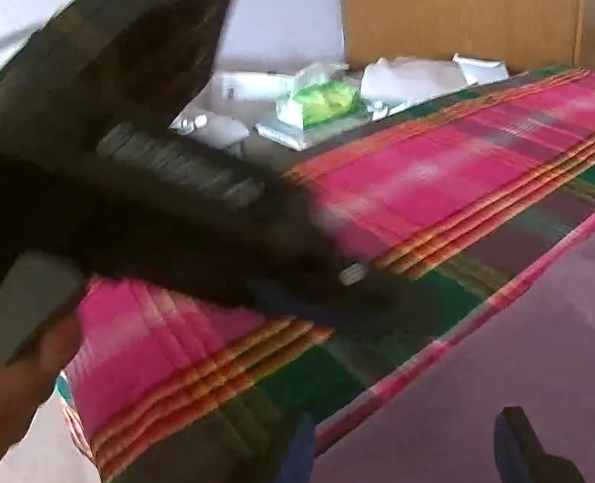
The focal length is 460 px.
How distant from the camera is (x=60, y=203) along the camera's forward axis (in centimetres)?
9.2

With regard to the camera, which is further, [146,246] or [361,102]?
[361,102]

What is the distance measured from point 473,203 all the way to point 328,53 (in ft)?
4.392

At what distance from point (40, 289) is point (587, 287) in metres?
0.225

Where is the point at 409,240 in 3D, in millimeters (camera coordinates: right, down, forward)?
(67, -1, 268)

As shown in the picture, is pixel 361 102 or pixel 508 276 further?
pixel 361 102

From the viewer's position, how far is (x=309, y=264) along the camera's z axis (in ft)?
0.372

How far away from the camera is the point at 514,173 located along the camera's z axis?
0.320 meters

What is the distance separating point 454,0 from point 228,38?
0.648 metres

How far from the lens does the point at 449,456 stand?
13.9cm

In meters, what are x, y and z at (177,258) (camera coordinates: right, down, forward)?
(-0.027, 0.003, 0.101)

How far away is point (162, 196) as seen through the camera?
0.287 ft

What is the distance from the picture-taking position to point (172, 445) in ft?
0.587

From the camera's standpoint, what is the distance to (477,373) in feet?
0.534

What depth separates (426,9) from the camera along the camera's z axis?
1.118 m

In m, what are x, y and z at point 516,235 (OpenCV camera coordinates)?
(0.132, -0.006, 0.254)

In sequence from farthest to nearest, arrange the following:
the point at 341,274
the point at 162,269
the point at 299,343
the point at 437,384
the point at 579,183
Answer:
the point at 579,183
the point at 299,343
the point at 437,384
the point at 341,274
the point at 162,269

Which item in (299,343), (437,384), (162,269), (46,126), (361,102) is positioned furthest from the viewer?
(361,102)

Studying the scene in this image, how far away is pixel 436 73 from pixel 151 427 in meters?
0.769

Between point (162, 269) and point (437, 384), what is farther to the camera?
point (437, 384)

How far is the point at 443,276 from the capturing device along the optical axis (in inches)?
9.25

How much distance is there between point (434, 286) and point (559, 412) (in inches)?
3.95
